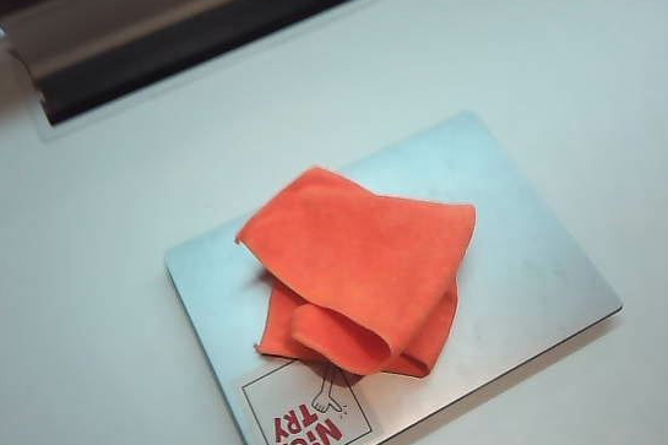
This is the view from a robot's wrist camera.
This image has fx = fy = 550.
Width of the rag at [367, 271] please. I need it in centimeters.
approximately 17.6 cm

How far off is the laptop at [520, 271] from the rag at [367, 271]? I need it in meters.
approximately 0.141 m

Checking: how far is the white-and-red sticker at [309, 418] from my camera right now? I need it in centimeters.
approximately 43.7 cm

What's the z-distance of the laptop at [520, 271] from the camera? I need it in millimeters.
approximately 479 mm

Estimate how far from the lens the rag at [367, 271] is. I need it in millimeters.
approximately 437 mm

